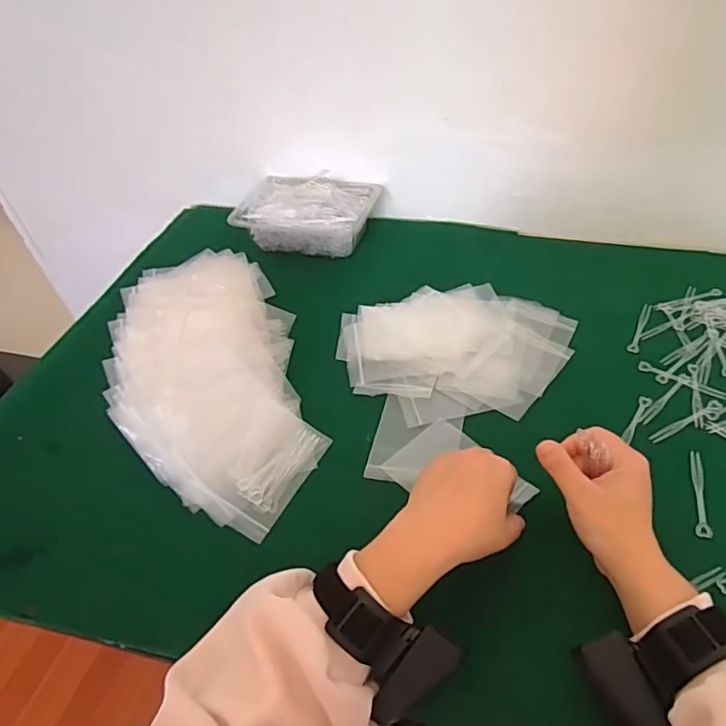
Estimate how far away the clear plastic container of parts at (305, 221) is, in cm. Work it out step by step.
Edges: (234, 208), (367, 221)
Actual size ~ 18.3 cm
Apparent size = sqrt((367 - 234)**2 + (221 - 208)**2) = 134 px
Focal length ~ 560 px
Distance = focal length * actual size / apparent size = 560 * 18.3 / 134 = 76.5 cm
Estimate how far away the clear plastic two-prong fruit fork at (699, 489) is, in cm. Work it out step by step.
Edges: (692, 450), (704, 538)
Actual size ~ 7.7 cm
Apparent size = sqrt((704 - 692)**2 + (538 - 450)**2) = 89 px
Distance = focal length * actual size / apparent size = 560 * 7.7 / 89 = 48.4 cm
